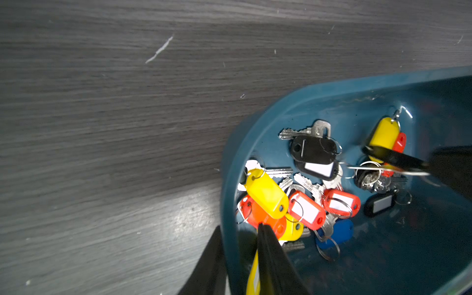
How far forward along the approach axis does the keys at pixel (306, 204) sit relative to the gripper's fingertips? about 0.037 m
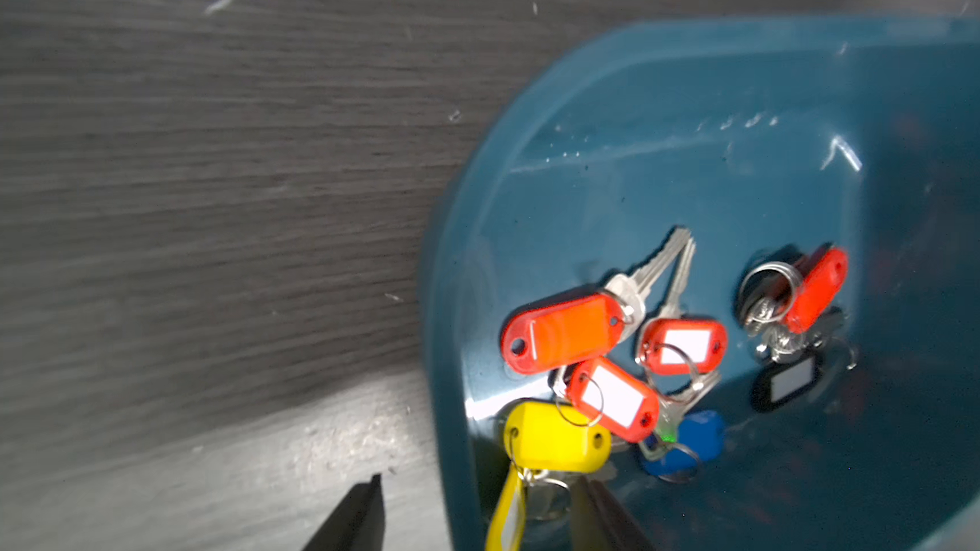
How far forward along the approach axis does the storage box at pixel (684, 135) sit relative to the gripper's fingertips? about 0.091 m
